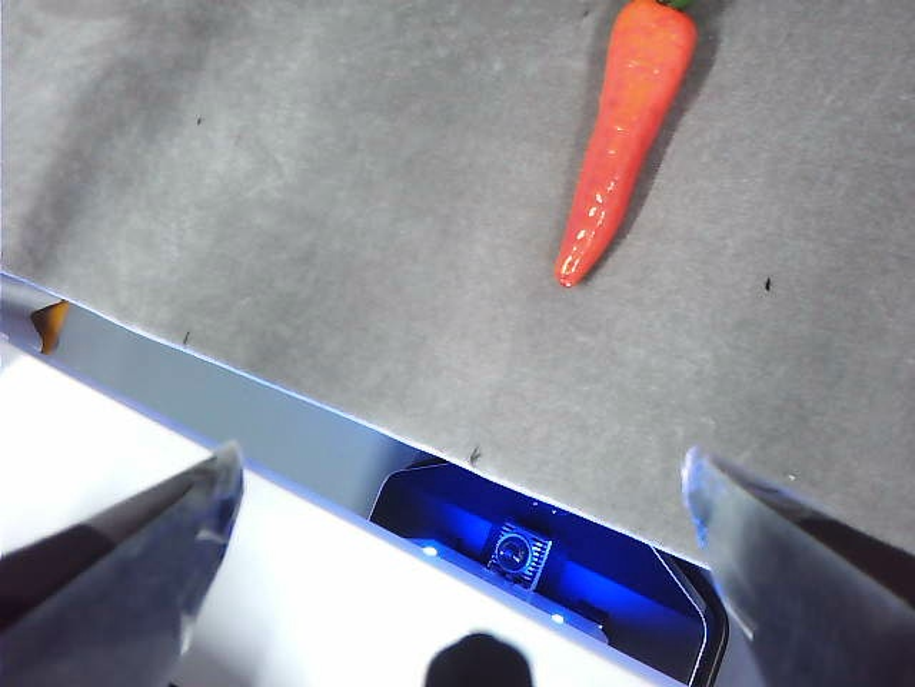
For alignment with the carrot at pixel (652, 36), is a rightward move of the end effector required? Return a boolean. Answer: true
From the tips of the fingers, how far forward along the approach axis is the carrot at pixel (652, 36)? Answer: Roughly 8.5 in.
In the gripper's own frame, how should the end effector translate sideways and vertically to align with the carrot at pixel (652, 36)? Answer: 3.4 in to the right / 3.8 in up.
